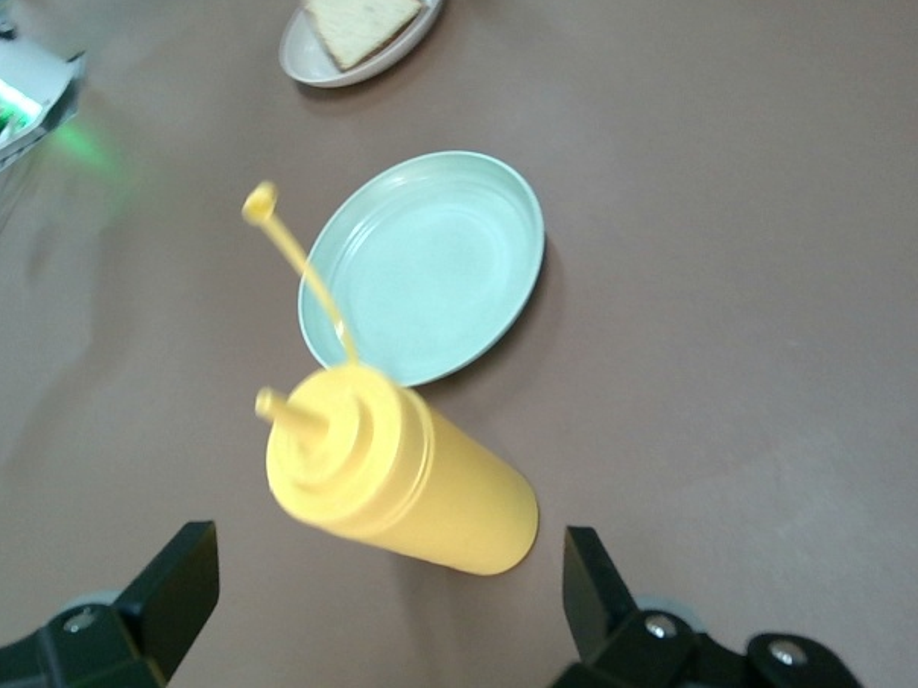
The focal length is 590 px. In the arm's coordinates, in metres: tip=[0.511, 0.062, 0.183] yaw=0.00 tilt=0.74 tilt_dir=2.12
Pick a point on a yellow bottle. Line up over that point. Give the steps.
Yellow bottle: pixel (368, 467)
Spot straight below the gripper: (566, 585)
Gap right in the image ≈ -0.027 m
Gap up in the image ≈ 0.031 m
Image right, in the arm's axes = (cos(yaw), sin(yaw)) = (cos(0.00), sin(0.00)) = (1.000, 0.000)
Image up, in the arm's axes = (-sin(yaw), cos(yaw)) = (0.000, 1.000)
Move = gap right * image right + gap up * image up = -0.027 * (1.000, 0.000) + 0.031 * (0.000, 1.000) = (-0.027, 0.031) m
New position = tip + move = (0.511, 0.062) + (-0.027, 0.031) = (0.484, 0.093) m
Length of the move = sqrt((-0.027)^2 + 0.031^2) = 0.041 m
Lined up before moving (within 0.02 m)? 0.041 >= 0.02, so no
